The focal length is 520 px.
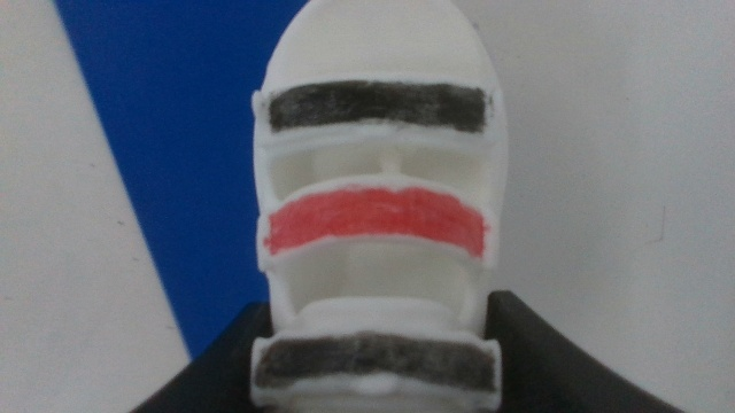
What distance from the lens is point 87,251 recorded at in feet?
0.56

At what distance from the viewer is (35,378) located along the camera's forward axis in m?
0.18

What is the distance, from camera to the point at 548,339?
0.10 metres

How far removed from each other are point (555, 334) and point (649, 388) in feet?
0.57

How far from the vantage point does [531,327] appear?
3.90 inches

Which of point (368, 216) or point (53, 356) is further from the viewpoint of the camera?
point (53, 356)

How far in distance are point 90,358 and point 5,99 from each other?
0.302 feet

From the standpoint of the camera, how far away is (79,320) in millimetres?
179

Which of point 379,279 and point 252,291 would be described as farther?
point 252,291

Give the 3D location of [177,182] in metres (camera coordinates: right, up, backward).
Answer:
(-0.061, 0.008, -0.168)

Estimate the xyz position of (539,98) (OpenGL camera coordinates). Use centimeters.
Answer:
(5.8, 3.7, -17.6)

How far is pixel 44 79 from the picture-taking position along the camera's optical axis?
0.493 ft

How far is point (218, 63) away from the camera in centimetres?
15.5

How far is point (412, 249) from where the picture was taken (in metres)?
0.09

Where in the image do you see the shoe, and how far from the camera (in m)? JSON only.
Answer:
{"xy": [377, 207], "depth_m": 0.091}

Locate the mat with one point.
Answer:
(172, 149)

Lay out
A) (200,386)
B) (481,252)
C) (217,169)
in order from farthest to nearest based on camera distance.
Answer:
(217,169), (481,252), (200,386)

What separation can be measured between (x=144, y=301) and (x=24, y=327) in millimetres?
40

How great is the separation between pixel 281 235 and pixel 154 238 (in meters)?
0.10
